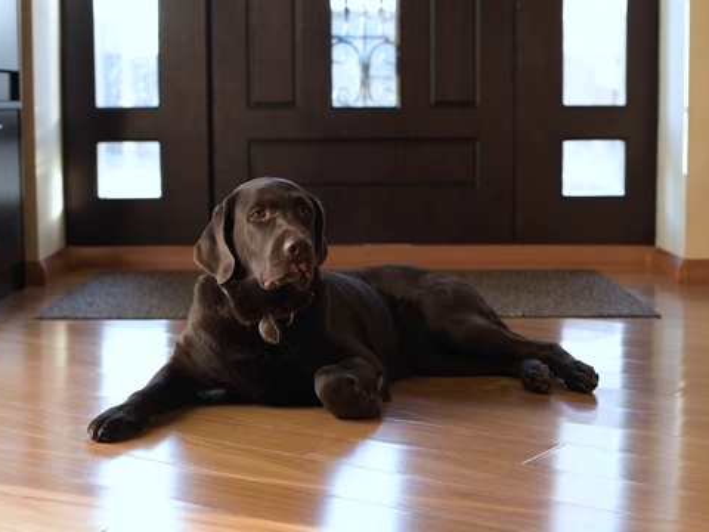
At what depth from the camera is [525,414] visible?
3013mm

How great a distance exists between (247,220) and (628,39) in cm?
302

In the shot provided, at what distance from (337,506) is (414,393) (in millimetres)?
962

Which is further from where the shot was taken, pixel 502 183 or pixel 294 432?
pixel 502 183

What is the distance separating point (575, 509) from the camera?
2286 mm

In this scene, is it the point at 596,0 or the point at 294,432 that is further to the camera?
the point at 596,0

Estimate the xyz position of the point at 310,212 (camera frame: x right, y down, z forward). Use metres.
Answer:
(-0.09, -0.12, 3.01)

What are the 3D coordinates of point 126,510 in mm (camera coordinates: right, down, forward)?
(-377, 404, 2289)

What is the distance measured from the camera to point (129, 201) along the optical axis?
566 centimetres

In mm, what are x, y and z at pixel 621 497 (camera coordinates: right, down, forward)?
(456, 396, 2354)

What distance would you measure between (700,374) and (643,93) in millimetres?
2337

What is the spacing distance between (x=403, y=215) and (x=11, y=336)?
6.60 feet

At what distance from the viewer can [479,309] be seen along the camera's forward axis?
3467 millimetres

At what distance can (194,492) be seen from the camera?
2399 millimetres

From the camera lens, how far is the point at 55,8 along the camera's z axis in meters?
5.49

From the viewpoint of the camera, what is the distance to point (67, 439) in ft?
9.22

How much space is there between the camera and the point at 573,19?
5561 millimetres

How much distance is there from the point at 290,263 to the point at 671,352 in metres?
1.39

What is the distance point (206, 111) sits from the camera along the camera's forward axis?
5.60m

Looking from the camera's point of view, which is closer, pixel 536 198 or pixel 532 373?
pixel 532 373

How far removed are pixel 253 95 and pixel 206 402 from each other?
269 cm
